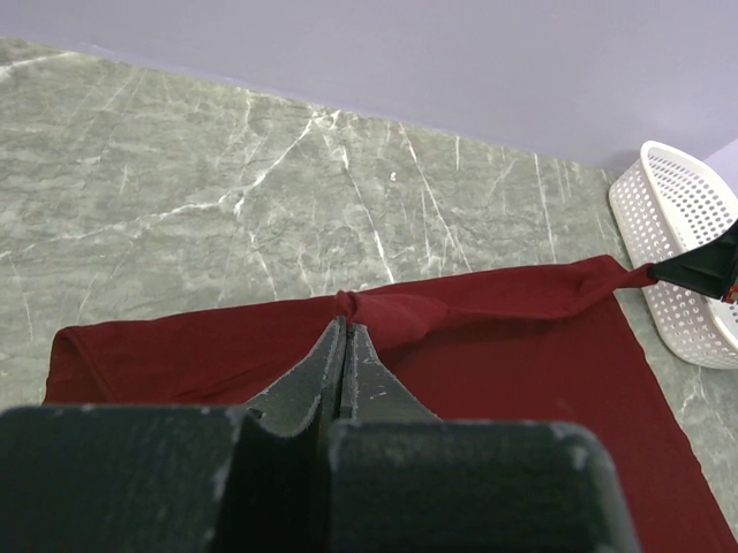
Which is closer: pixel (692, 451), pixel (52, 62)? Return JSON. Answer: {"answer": "pixel (52, 62)"}
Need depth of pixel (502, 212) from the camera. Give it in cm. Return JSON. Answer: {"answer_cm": 58.4}
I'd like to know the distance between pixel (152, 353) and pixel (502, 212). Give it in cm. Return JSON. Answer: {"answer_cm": 44.3}
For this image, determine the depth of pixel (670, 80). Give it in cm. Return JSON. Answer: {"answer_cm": 60.5}
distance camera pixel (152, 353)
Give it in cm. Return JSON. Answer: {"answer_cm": 32.1}
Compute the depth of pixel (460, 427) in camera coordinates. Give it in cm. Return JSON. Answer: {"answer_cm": 3.3}
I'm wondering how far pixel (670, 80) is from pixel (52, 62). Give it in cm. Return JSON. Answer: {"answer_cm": 72.5}
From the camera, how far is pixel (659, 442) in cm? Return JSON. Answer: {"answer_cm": 51.8}
